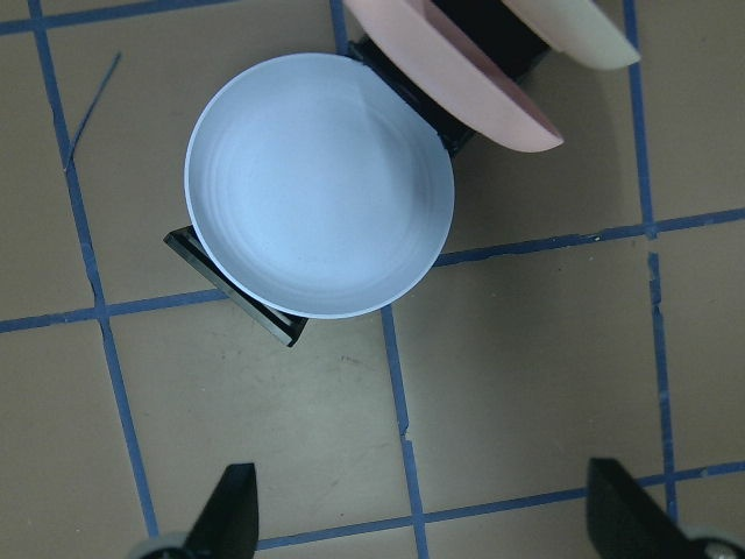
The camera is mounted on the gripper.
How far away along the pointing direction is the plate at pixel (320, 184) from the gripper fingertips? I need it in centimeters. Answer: 29.7 cm
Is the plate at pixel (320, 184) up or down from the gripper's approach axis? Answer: up
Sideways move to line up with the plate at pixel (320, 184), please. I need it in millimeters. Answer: left by 60 mm
